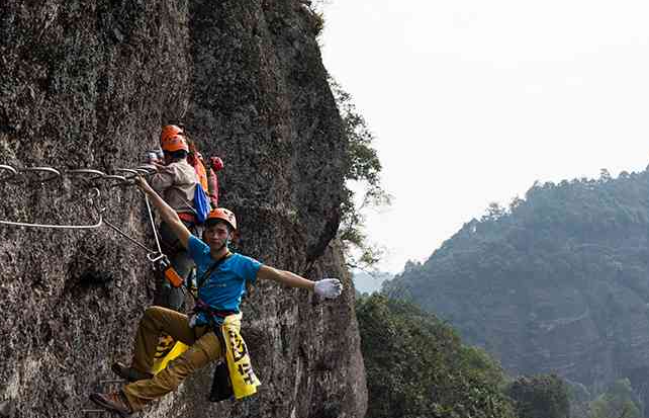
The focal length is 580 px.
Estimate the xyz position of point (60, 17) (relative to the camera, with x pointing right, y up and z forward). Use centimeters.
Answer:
(-199, 144, 441)

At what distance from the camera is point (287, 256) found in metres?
10.3

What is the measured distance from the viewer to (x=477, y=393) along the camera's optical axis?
33650 millimetres

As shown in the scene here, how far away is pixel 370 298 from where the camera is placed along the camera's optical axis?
33976mm

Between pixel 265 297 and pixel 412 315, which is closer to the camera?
pixel 265 297

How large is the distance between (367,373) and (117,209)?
2487 cm

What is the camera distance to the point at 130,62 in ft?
17.9

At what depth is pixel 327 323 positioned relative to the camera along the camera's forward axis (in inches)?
610

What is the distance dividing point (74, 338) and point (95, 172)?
1845 millimetres

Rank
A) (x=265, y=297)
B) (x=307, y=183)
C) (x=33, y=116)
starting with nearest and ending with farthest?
(x=33, y=116), (x=265, y=297), (x=307, y=183)

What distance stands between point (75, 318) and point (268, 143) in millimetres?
5162

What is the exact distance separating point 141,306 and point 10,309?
7.33ft

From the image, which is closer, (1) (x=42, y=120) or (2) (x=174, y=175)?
(1) (x=42, y=120)

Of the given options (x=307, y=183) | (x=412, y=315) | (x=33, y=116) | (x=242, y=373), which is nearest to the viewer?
(x=33, y=116)

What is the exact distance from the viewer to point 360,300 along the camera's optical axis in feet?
115

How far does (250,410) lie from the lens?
955 cm

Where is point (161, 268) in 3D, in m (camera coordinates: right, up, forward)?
(-1.72, -0.63, 6.15)

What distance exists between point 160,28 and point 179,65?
140 cm

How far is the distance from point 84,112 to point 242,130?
4.44m

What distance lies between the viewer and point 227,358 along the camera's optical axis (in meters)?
5.00

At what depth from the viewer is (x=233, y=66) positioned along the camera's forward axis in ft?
30.0

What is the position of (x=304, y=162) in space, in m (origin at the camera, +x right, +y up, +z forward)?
(-0.41, 0.97, 12.19)

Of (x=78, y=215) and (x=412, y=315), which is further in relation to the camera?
(x=412, y=315)
